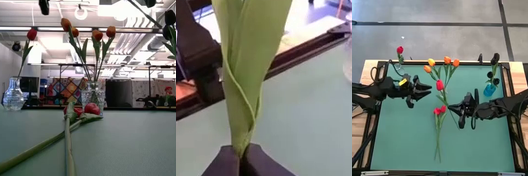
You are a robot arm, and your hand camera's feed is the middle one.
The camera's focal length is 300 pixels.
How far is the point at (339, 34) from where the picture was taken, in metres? ~0.753m
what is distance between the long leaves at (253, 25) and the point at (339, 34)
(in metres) ~0.676m
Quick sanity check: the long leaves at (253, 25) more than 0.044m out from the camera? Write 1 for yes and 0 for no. 1
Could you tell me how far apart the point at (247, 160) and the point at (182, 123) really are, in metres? ~0.527m
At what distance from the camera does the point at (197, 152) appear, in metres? ~0.520m
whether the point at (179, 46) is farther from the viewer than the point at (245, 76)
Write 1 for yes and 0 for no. 1
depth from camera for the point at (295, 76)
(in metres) ~0.656m
